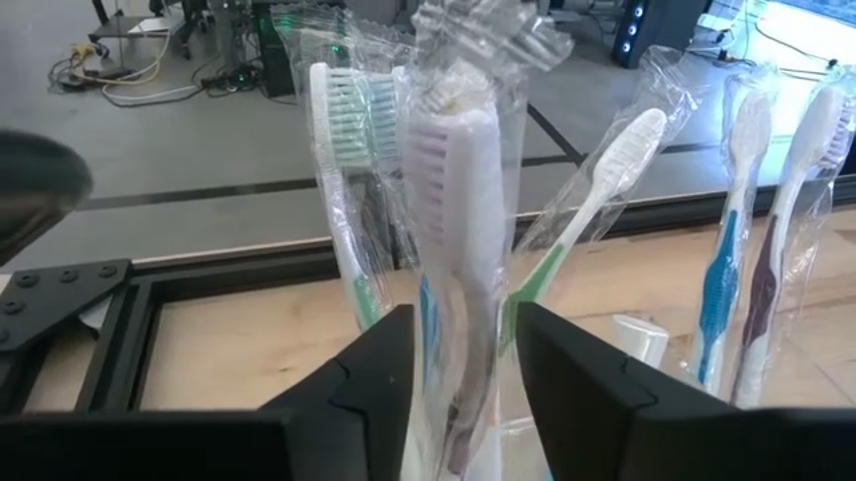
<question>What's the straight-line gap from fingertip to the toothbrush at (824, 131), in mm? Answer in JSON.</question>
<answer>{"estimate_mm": 169}</answer>
